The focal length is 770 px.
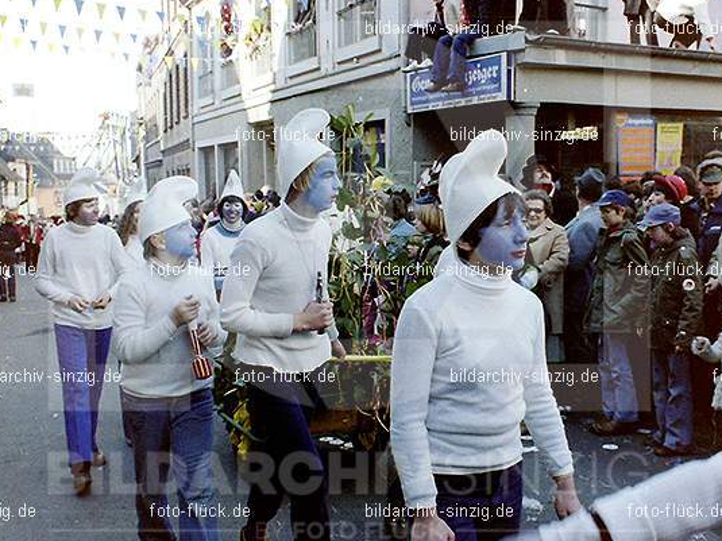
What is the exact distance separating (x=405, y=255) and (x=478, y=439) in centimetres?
246

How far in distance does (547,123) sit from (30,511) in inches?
389

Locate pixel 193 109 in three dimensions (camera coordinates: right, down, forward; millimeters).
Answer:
(-5467, -5242, 25314)

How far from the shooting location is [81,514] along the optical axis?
466 cm

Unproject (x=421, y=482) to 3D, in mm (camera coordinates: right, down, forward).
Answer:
(188, 658, 2396)

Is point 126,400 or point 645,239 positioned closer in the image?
point 126,400

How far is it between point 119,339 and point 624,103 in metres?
9.63

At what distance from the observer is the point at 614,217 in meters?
6.10

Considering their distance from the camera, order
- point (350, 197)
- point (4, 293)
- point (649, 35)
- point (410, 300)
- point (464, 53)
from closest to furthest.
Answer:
point (410, 300) → point (350, 197) → point (464, 53) → point (649, 35) → point (4, 293)

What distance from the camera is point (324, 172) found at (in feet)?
11.7

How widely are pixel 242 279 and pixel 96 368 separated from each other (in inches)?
90.1

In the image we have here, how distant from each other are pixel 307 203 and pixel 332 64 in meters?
11.7

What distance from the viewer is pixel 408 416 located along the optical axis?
2.48m

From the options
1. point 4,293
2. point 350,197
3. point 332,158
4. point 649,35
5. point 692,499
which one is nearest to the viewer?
point 692,499

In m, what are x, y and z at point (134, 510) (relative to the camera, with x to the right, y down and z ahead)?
(-1.40, 1.48, 4.72)

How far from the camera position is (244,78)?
20063mm

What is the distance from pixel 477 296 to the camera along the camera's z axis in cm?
256

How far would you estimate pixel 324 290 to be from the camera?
3731mm

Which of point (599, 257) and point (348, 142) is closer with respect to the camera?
point (348, 142)

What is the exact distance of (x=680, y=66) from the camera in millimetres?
11706

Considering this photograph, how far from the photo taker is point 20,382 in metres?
8.48

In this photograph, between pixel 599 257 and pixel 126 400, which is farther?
pixel 599 257

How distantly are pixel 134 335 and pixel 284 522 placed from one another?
1.67m
